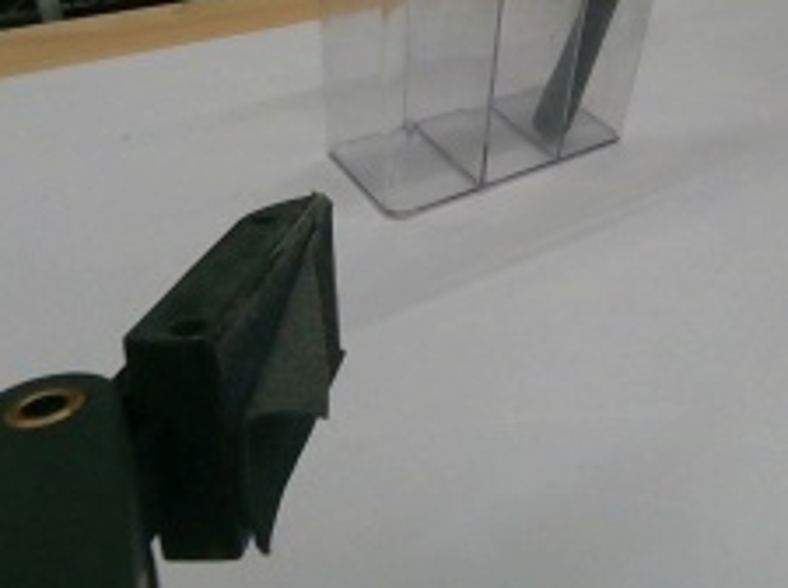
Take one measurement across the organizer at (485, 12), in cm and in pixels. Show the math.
Physical size ≈ 13.1 cm
Edge pixels: (326, 65), (643, 32)
Size in pixels = √((643 − 326)² + (65 − 32)²) = 319 px
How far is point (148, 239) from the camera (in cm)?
27.3
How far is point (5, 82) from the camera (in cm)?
34.9
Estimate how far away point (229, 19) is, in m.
0.463
